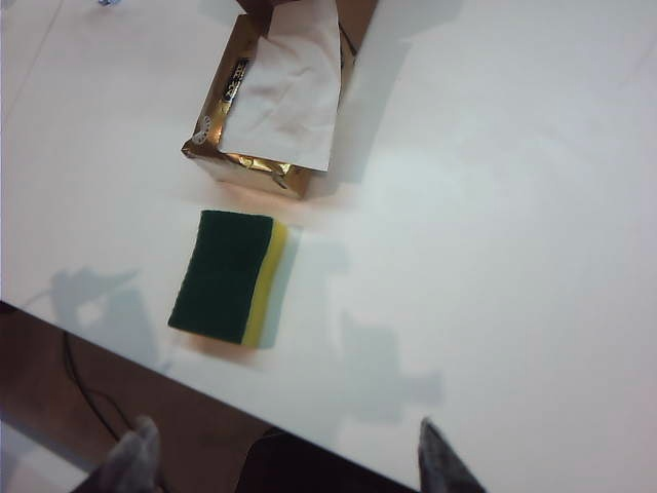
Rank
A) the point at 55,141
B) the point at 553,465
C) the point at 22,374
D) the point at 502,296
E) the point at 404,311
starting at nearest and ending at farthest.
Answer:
the point at 553,465 → the point at 502,296 → the point at 404,311 → the point at 55,141 → the point at 22,374

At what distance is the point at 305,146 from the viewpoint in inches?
13.99

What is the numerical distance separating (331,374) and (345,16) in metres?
0.282

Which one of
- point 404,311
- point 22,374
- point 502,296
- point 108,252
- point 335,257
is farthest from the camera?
point 22,374

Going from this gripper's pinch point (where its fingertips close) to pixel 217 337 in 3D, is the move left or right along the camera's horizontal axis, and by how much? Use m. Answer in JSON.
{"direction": "left", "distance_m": 0.080}

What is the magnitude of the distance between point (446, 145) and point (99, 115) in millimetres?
391

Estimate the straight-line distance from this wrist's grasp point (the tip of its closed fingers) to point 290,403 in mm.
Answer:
269

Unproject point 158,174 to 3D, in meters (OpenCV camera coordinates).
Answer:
(-0.175, -0.071, 0.467)

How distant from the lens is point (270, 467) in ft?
3.295

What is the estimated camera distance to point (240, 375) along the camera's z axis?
0.373m

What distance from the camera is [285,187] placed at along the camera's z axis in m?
0.374

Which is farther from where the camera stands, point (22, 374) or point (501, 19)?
point (22, 374)

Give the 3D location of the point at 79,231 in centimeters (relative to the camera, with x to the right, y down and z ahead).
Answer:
(-26.4, -1.4, 48.6)

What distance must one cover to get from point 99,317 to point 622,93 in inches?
18.57

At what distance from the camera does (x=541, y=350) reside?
0.299 meters

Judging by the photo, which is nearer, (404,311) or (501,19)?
(404,311)

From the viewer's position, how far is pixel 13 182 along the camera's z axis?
0.549 meters

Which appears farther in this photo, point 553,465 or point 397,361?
point 397,361

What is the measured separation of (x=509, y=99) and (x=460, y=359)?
0.197m

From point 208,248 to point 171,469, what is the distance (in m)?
1.143

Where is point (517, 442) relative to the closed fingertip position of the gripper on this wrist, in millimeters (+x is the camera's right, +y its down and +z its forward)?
(122, 85, 195)

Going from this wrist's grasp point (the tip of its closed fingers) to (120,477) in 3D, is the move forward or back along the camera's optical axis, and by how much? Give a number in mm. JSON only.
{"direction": "back", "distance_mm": 18}

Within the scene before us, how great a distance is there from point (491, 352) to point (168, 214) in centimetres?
31.2

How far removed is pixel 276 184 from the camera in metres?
0.373

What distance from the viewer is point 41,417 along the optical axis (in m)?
1.513

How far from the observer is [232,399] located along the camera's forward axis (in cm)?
36.9

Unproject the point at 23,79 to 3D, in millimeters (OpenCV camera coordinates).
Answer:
(-401, -213, 601)
